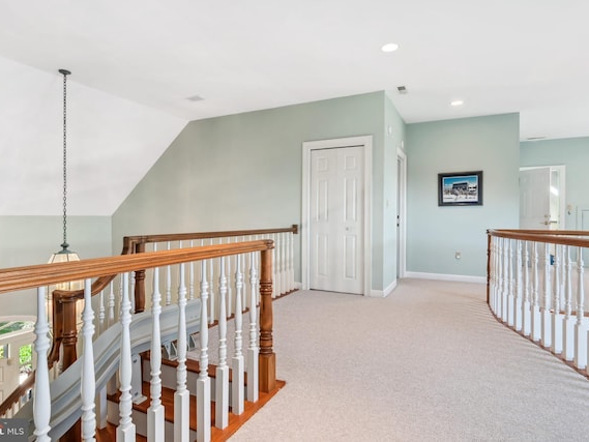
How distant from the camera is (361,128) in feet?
14.0

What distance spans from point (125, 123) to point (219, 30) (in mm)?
2654

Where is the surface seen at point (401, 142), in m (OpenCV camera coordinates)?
(1.61, -1.19, 5.22)

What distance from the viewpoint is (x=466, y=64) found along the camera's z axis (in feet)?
11.3

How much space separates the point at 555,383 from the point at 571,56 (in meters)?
3.00

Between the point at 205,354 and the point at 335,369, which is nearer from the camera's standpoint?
the point at 205,354

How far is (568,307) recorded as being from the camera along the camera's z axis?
2.38 meters

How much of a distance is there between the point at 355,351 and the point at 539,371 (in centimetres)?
117

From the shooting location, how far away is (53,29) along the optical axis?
2787 millimetres

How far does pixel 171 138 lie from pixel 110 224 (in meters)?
1.93

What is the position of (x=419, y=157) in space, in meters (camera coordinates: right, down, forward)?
(2.01, -1.01, 5.55)

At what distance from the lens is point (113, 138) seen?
4883 mm

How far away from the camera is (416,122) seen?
218 inches

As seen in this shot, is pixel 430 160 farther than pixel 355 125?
Yes

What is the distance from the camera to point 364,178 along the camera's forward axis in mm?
4292

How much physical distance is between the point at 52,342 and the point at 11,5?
245cm

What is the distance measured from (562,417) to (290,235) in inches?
131

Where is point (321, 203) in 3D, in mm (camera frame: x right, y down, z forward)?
(357, -234, 4571)

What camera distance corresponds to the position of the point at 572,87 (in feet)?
13.5

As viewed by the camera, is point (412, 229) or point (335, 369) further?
point (412, 229)

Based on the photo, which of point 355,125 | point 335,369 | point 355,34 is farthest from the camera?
point 355,125

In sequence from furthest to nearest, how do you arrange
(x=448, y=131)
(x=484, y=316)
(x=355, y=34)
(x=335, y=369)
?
(x=448, y=131), (x=484, y=316), (x=355, y=34), (x=335, y=369)

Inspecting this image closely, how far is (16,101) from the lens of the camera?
3646 millimetres
